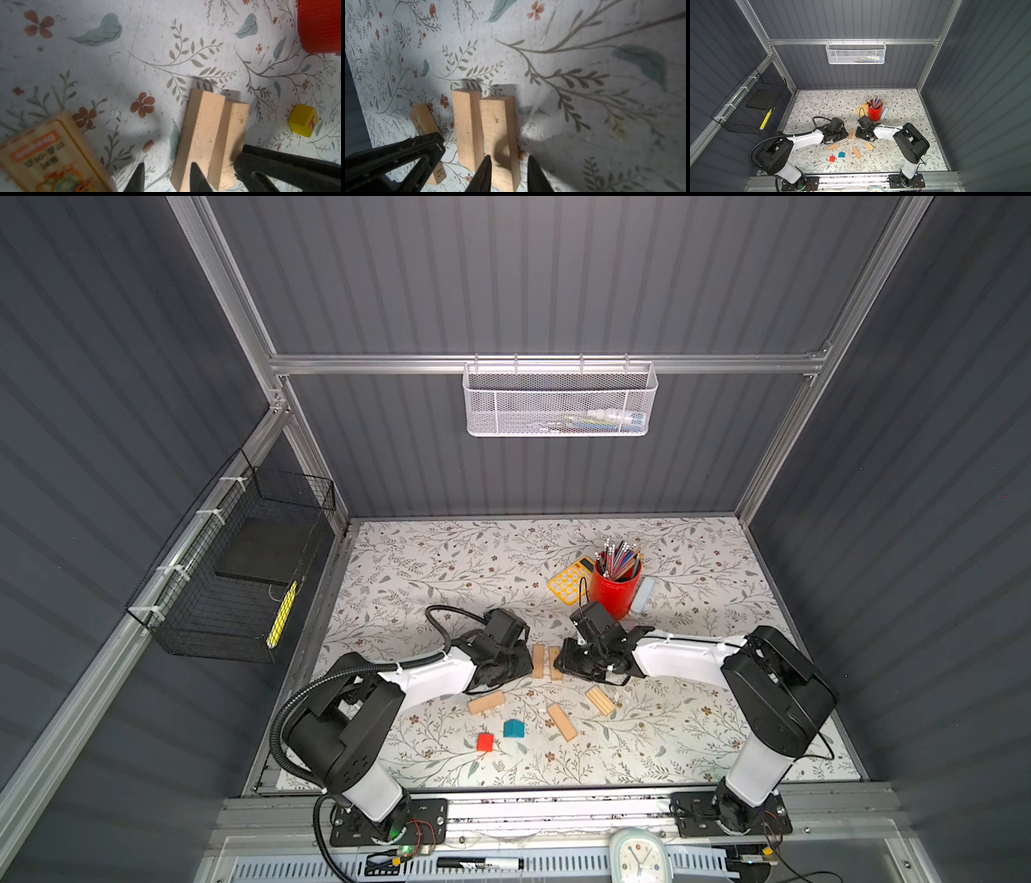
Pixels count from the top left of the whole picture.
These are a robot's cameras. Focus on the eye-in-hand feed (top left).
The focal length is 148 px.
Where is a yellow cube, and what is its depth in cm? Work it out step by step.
Pixel: (303, 121)
Edges: (296, 133), (310, 106)
Apparent span = √((310 − 296)² + (133 − 106)²) = 30 px
Actual span ≈ 3.9 cm
Distance from the camera = focal length × actual span / apparent span = 148 × 3.9 / 30 = 19.2 cm
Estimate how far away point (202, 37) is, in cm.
11.9
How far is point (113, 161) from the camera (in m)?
0.10
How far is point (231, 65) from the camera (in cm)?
13.8
